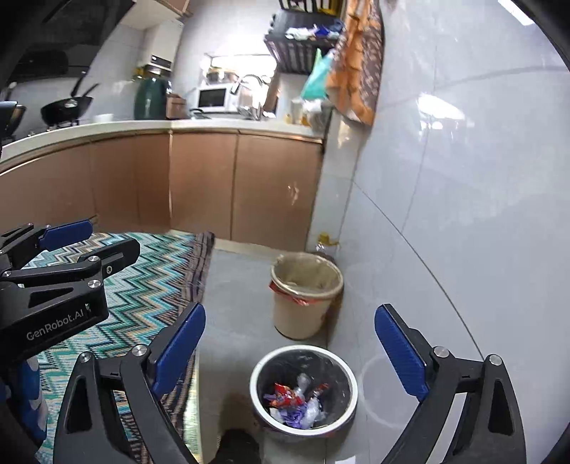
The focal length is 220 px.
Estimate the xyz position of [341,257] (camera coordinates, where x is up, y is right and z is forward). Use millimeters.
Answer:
(-63, 217, 918)

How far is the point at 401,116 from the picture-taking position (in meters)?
0.429

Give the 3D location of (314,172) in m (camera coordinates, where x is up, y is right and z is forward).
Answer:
(0.368, 0.124, 1.110)

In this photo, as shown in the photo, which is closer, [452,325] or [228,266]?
[452,325]

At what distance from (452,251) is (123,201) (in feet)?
3.964

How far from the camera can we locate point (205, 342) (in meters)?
0.757

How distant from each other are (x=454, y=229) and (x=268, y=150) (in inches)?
40.26

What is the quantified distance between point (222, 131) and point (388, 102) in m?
0.871

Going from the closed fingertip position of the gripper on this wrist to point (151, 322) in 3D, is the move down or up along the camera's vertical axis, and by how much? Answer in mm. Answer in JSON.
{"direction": "down", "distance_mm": 87}

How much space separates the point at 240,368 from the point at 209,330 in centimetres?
22.2

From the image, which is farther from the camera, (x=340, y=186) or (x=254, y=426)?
(x=340, y=186)

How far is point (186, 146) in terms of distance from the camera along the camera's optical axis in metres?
1.096

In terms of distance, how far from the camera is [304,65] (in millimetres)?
1124

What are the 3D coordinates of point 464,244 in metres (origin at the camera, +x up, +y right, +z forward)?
(-0.002, 0.215, 0.211)

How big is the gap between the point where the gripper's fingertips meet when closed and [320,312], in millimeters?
699

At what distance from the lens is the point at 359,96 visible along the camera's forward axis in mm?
658

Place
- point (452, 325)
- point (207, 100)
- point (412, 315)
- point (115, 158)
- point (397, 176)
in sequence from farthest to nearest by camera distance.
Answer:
1. point (207, 100)
2. point (115, 158)
3. point (397, 176)
4. point (412, 315)
5. point (452, 325)

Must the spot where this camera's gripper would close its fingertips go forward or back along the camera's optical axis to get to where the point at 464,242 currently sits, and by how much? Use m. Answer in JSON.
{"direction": "forward", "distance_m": 0.082}

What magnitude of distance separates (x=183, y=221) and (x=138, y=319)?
1.167 metres

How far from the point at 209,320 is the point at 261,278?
1.330 feet

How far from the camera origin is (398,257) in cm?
39.9

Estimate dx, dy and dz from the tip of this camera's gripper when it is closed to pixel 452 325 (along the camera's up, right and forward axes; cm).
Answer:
(-6.4, 19.6, 7.1)

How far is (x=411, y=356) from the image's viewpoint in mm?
67

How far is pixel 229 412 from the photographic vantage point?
20.34 inches

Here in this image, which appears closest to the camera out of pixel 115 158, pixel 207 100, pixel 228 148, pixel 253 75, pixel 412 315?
pixel 412 315

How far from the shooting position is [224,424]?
0.473 metres

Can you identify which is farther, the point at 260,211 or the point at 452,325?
the point at 260,211
